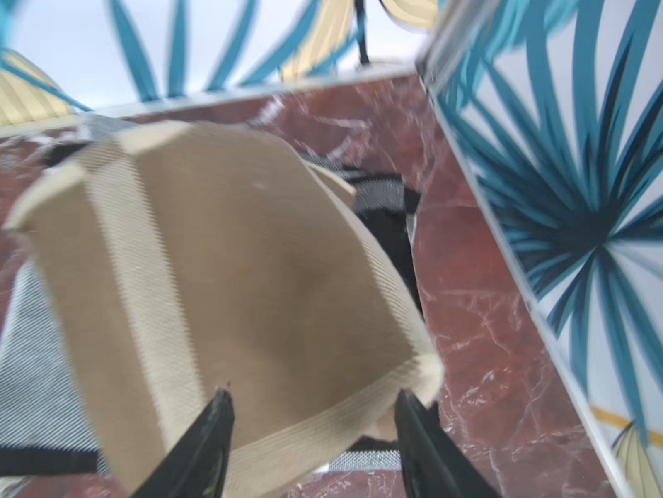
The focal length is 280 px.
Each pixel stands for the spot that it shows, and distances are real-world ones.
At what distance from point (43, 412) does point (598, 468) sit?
44.1 cm

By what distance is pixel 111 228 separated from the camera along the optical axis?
180mm

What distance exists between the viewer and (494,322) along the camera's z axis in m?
0.28

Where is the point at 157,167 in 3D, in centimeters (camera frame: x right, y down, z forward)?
(-12.2, -5.3, 18.6)

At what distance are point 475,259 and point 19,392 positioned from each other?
1.270 feet

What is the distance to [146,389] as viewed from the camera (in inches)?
6.38

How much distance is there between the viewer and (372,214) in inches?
10.29

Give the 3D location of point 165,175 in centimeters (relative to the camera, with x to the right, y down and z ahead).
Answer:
(-11.5, -4.7, 18.5)

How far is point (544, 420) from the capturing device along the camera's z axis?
0.27 metres

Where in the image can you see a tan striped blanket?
(249, 266)

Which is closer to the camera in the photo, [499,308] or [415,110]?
[499,308]

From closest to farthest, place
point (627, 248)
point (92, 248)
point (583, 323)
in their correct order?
point (92, 248) < point (627, 248) < point (583, 323)

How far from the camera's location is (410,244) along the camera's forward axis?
0.852 ft

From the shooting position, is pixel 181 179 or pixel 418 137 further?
pixel 418 137

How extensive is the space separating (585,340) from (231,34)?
1.542ft

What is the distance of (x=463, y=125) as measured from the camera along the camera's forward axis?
39.1cm

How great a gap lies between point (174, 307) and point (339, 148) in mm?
220

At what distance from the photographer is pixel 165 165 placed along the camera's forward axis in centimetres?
18.6
